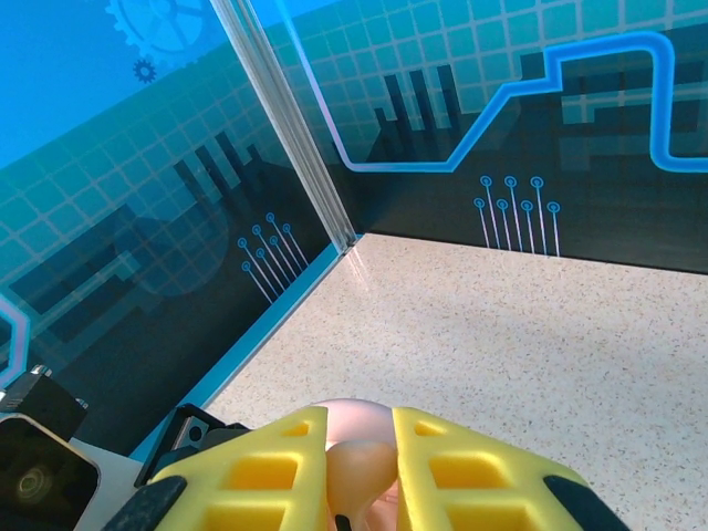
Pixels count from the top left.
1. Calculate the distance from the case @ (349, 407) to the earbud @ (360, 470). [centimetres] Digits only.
2.4
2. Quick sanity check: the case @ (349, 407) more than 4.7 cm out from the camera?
Yep
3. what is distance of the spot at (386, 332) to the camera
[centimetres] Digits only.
64.9
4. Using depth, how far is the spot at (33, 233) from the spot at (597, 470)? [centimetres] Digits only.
68.9
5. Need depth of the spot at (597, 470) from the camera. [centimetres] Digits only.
40.7
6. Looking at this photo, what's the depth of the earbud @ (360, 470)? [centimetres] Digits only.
8.5
